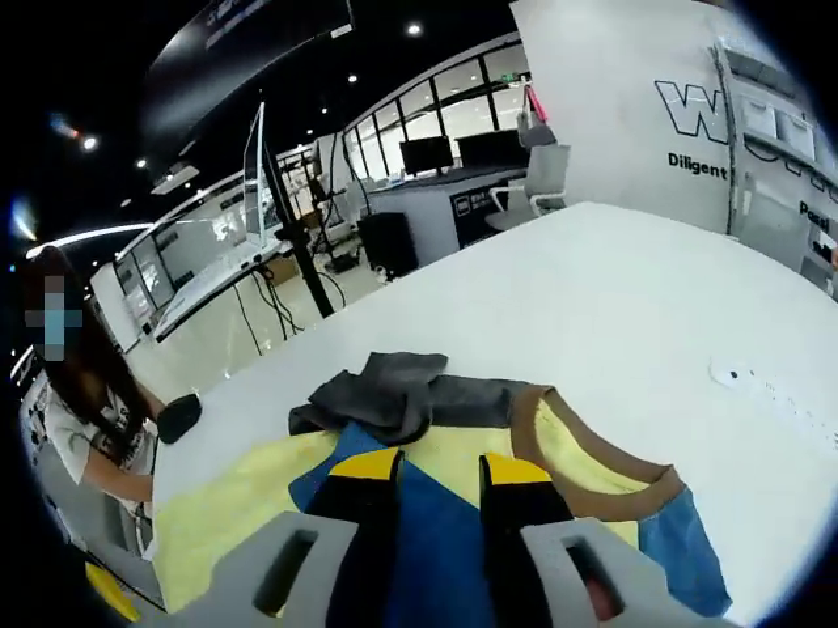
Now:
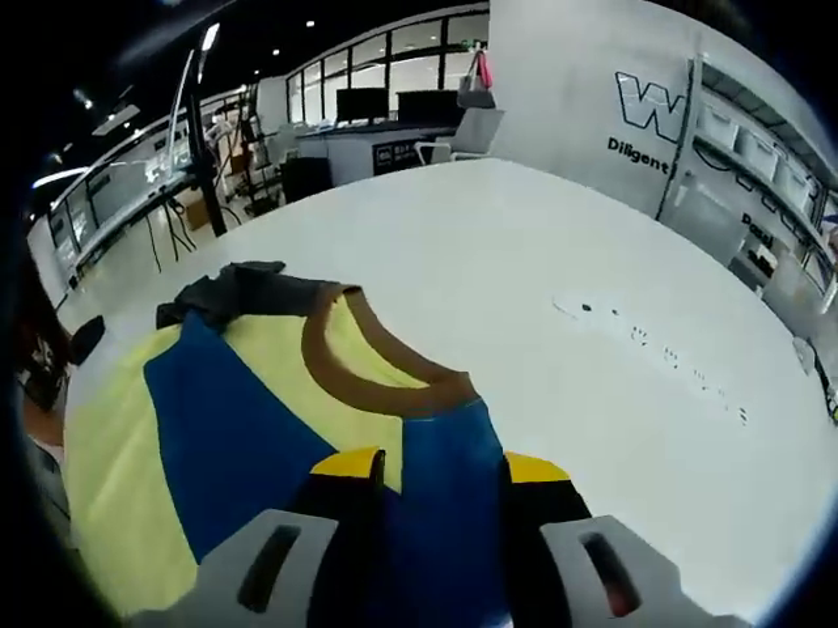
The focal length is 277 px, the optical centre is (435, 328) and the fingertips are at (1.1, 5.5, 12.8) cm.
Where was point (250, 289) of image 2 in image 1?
[424, 395]
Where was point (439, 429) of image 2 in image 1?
[661, 523]
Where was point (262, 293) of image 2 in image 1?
[441, 400]
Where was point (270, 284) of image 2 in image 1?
[446, 389]
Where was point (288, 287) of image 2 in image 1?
[469, 391]
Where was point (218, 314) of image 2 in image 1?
[406, 435]
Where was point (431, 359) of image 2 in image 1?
[642, 458]
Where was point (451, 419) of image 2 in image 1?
[669, 511]
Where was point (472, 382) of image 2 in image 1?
[676, 473]
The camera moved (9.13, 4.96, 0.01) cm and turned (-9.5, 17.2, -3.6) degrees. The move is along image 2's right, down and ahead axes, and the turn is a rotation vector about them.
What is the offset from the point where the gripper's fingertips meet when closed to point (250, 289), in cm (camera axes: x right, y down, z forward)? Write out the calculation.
Match in image 1: (424, 395)
Lens distortion: too large to triangulate
Depth by eye ≈ 20.8 cm
Right of the camera ≈ -16.7 cm
Down from the camera ≈ -3.5 cm
From the fingertips = (right, down, depth) − fingertips = (-16.7, -3.5, 20.8) − (1.1, 5.5, 12.8) = (-17.8, -9.0, 8.0) cm
If I closed now, would that point be between the fingertips? no
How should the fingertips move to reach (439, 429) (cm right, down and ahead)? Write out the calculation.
Match in image 1: (661, 523)
Lens distortion: too large to triangulate
Depth by eye ≈ 14.2 cm
Right of the camera ≈ 0.2 cm
Down from the camera ≈ 5.5 cm
From the fingertips = (right, down, depth) − fingertips = (0.2, 5.5, 14.2) − (1.1, 5.5, 12.8) = (-0.9, 0.0, 1.4) cm
If I closed now, would that point be between the fingertips? maybe
